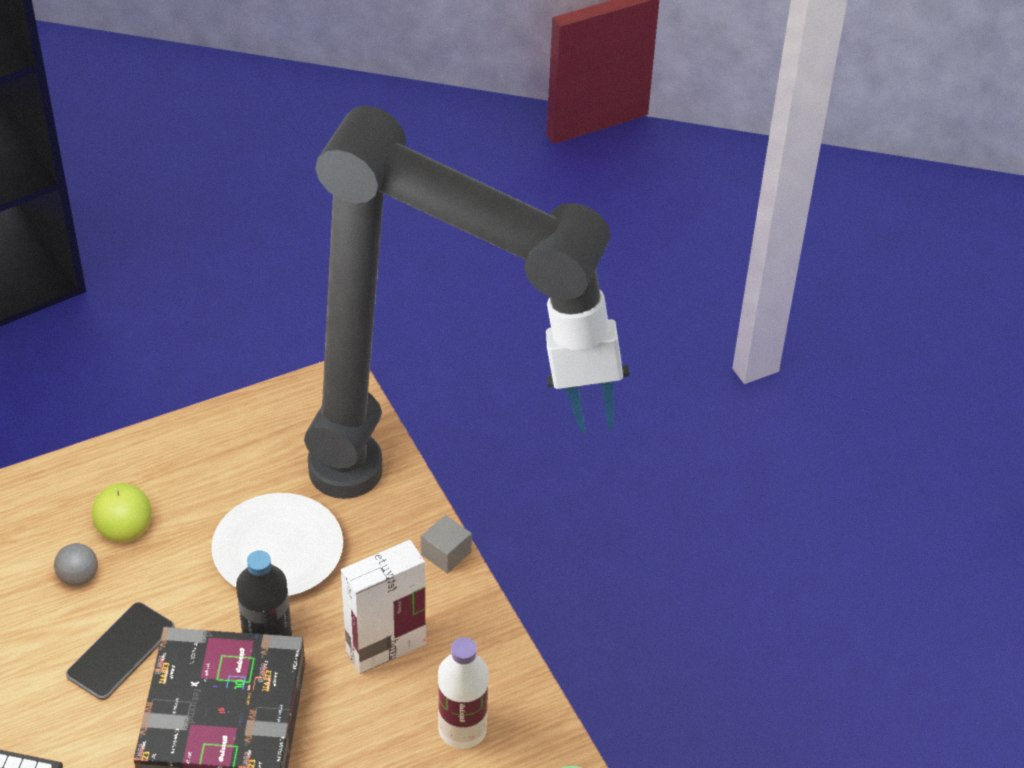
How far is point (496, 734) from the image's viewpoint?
249.2 centimetres

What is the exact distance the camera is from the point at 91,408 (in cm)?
389.0

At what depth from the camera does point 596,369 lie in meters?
2.43

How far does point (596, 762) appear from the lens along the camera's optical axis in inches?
97.20

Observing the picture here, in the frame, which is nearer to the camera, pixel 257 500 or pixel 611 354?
pixel 611 354

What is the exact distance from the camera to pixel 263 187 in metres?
4.33

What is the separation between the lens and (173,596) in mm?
2620

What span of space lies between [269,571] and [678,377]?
1656 millimetres

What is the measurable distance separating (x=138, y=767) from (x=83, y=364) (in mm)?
1694

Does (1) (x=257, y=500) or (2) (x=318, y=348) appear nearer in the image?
(1) (x=257, y=500)

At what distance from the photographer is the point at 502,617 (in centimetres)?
261.1

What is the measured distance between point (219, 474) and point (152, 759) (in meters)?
0.49

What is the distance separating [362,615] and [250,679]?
160 millimetres

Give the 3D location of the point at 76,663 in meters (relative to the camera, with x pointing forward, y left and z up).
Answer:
(2.537, 0.552, -0.354)

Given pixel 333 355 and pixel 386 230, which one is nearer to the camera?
pixel 333 355

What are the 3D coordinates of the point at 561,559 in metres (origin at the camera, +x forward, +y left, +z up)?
(3.673, -0.091, -0.322)

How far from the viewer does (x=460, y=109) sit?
4517mm

